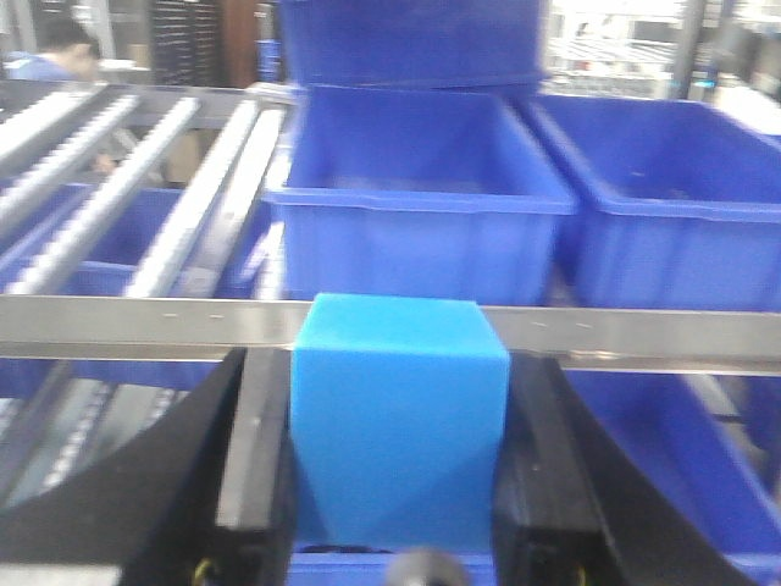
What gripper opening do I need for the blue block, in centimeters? About 3.6 cm
